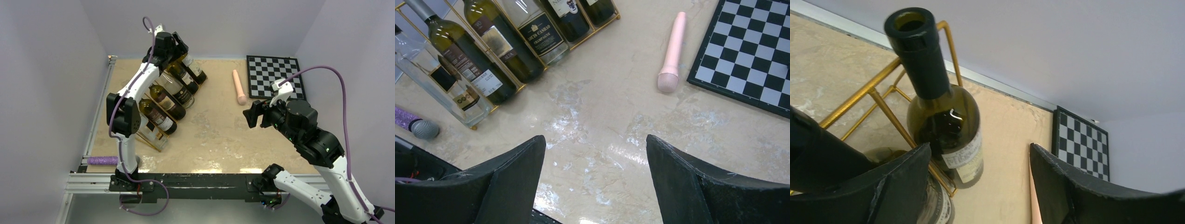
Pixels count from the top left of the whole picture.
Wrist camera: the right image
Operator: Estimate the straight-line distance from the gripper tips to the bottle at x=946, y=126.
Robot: 0.043 m
